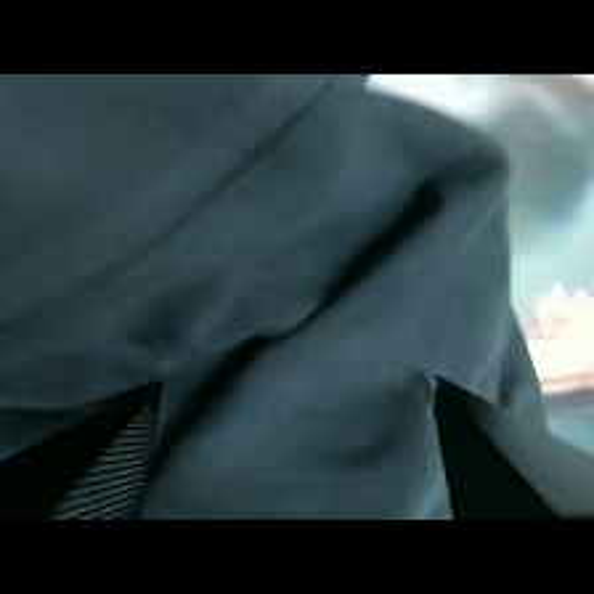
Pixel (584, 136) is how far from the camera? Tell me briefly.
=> The depth of pixel (584, 136) is 0.192 m.
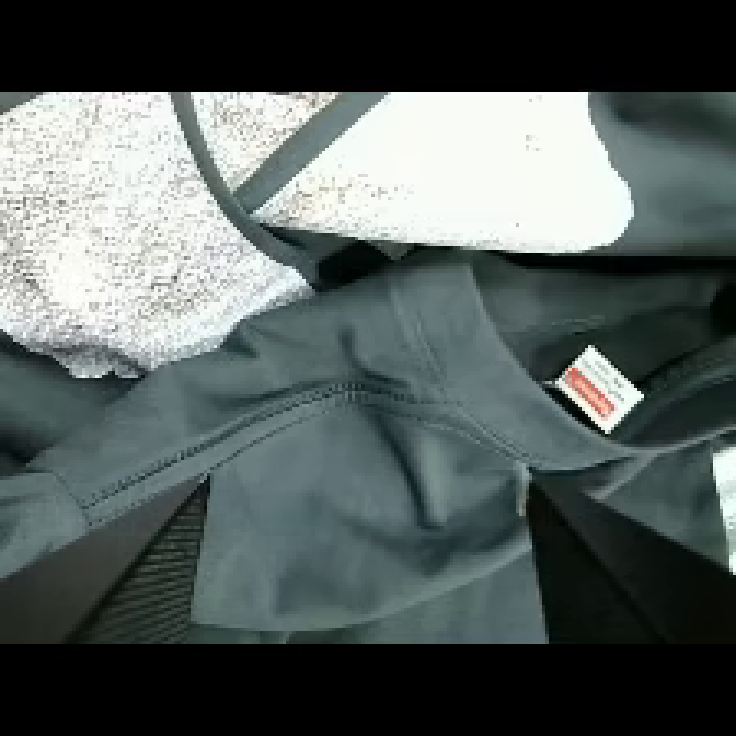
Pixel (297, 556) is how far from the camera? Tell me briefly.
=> The depth of pixel (297, 556) is 0.274 m.
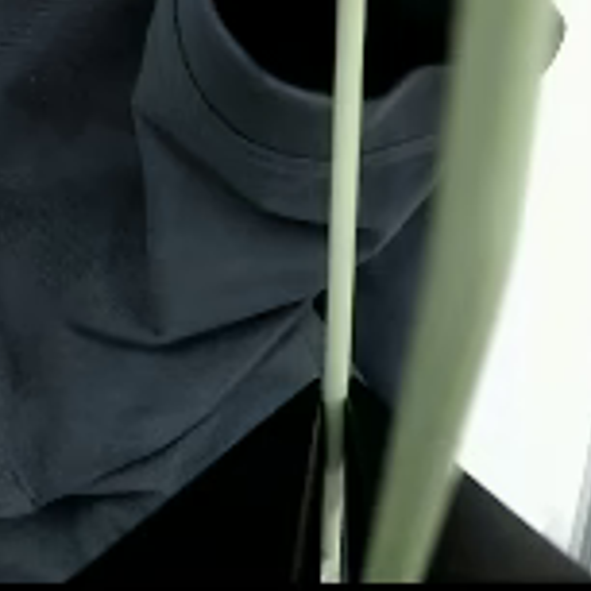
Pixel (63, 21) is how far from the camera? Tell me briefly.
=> The depth of pixel (63, 21) is 0.201 m.
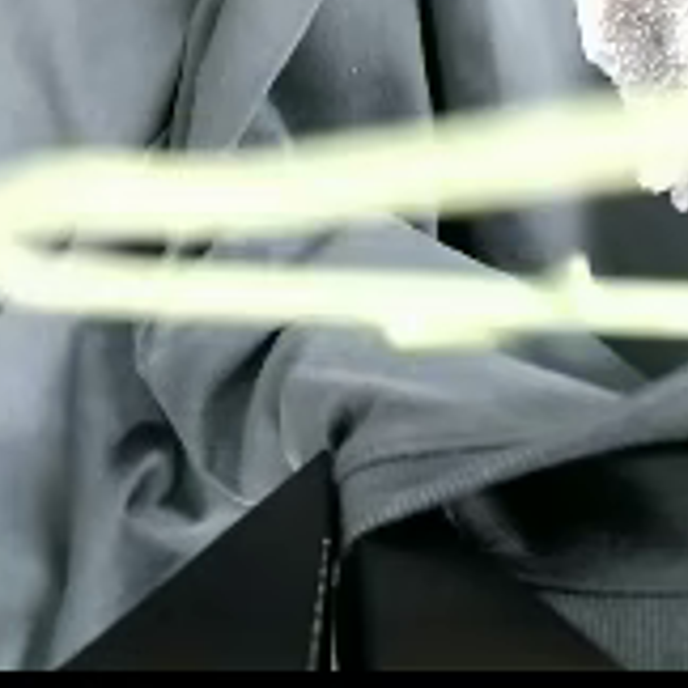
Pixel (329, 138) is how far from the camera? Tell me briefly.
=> The depth of pixel (329, 138) is 0.306 m.
